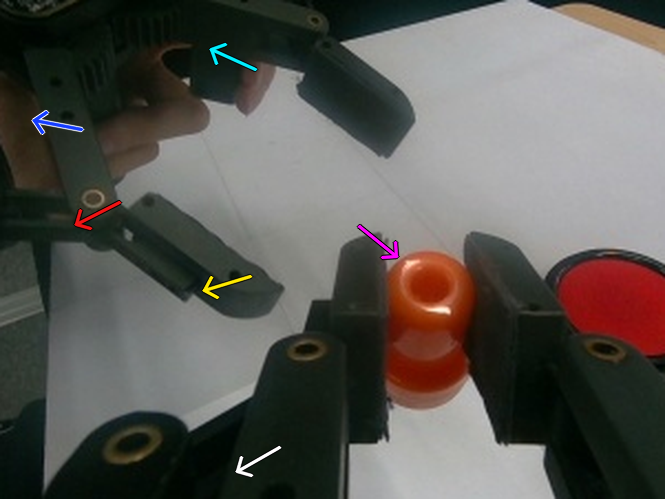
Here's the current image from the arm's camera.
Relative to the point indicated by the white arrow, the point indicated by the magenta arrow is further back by 207 mm.
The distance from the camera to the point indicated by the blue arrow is 151 mm.
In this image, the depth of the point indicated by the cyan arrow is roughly 165 mm.
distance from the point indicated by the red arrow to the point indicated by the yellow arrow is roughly 32 mm
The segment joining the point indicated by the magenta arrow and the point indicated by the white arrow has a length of 213 mm.
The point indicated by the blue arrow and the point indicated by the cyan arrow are 57 mm apart.
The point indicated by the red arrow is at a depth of 117 mm.
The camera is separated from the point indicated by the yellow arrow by 121 mm.
